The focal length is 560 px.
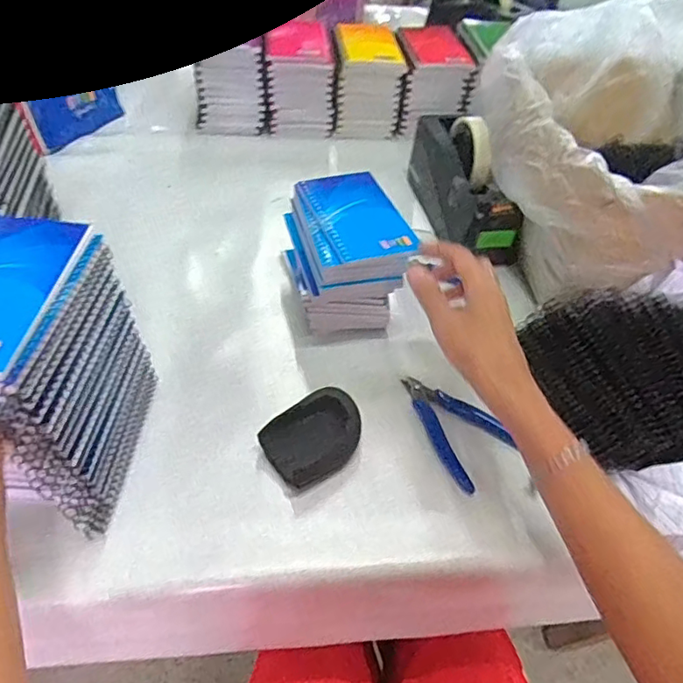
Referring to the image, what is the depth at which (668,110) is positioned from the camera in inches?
26.07

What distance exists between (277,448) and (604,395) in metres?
0.284

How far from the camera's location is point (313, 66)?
718 mm

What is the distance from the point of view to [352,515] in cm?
44.1

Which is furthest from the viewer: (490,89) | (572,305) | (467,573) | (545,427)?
(490,89)

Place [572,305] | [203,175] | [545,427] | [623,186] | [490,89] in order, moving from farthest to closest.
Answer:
[203,175], [490,89], [572,305], [623,186], [545,427]

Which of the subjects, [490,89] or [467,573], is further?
[490,89]

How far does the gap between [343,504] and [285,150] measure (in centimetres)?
51.9

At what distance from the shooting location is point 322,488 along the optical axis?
45.5 centimetres

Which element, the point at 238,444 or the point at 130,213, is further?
the point at 130,213

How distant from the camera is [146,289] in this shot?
580 mm

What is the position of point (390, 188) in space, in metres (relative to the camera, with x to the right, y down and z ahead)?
(0.065, -0.202, 0.734)

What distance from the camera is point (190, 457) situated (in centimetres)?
46.3

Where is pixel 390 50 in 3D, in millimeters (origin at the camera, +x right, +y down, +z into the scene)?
(65, -389, 744)

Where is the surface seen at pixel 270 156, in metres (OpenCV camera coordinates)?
(-0.097, -0.253, 0.759)

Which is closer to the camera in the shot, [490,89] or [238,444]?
[238,444]

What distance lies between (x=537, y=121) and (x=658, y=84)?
0.648 feet

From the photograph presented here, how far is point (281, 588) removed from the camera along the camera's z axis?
417 mm

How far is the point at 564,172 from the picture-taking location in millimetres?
505

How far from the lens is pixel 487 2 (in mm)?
971

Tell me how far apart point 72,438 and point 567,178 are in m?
0.459

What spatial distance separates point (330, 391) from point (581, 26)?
470 millimetres

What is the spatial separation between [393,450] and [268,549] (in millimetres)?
133
